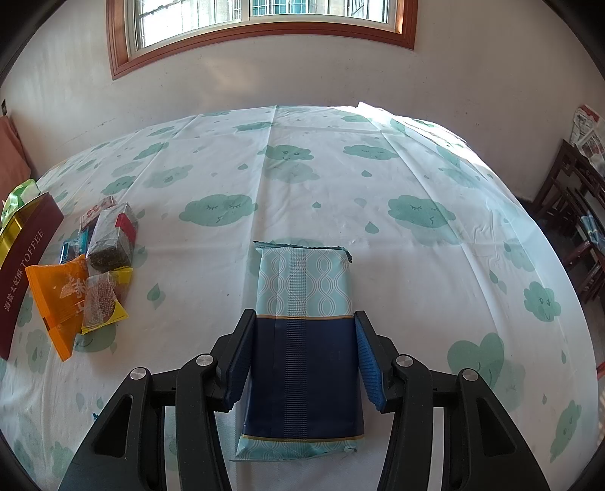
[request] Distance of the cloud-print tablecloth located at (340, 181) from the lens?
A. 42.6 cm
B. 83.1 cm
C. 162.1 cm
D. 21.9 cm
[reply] D. 21.9 cm
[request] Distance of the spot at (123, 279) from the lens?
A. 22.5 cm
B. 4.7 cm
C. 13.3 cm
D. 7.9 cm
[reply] C. 13.3 cm
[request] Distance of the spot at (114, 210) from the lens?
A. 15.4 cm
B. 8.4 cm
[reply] A. 15.4 cm
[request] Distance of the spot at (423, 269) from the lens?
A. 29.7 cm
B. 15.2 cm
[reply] B. 15.2 cm
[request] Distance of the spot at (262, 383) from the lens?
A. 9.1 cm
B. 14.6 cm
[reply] A. 9.1 cm
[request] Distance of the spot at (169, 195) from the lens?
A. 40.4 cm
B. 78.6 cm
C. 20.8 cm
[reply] C. 20.8 cm
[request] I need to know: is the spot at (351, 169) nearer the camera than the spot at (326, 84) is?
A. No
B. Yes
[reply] B. Yes
